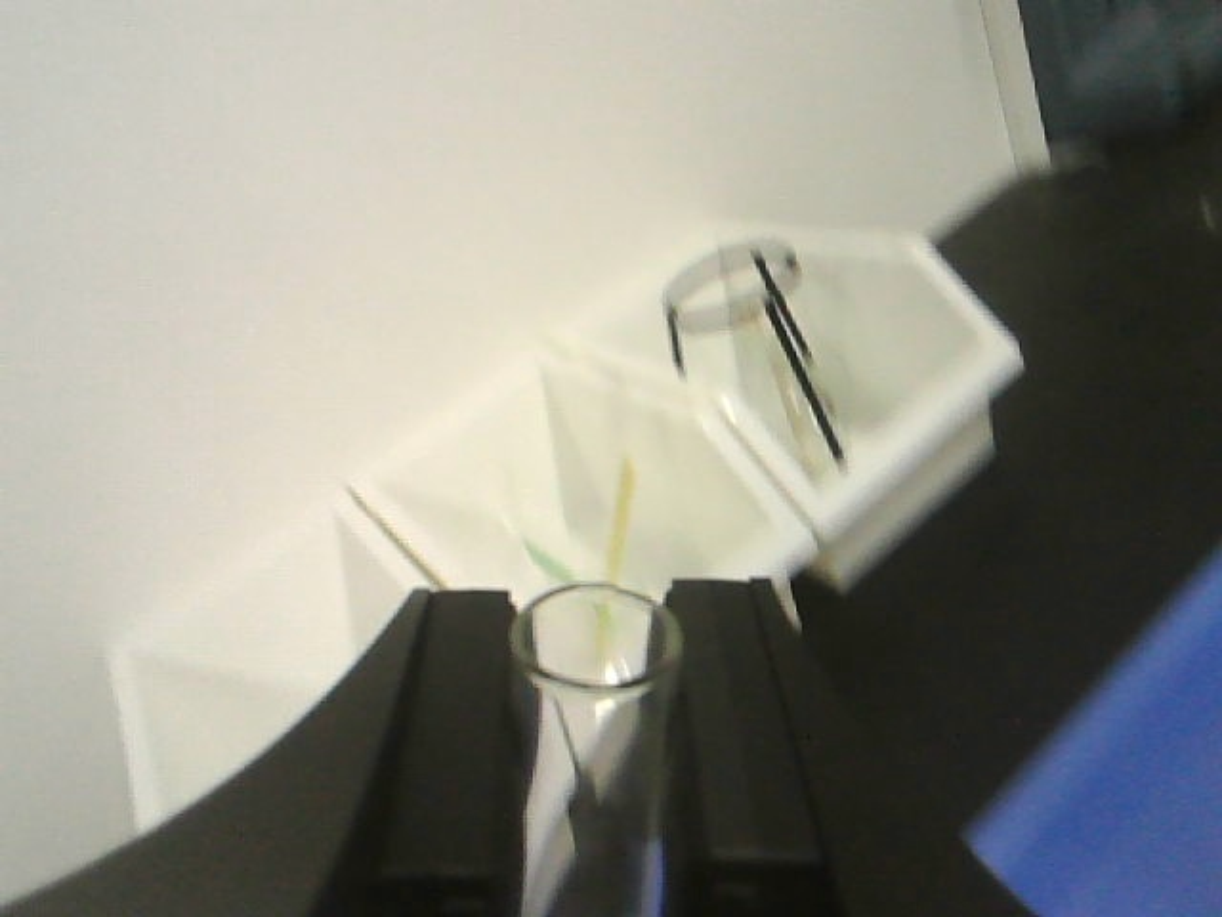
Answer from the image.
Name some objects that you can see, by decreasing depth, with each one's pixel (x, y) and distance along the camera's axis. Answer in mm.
- white storage bin: [564, 467]; 615 mm
- white storage bin: [911, 365]; 552 mm
- yellow stick: [627, 476]; 549 mm
- white storage bin: [201, 688]; 533 mm
- blue mat: [1119, 812]; 334 mm

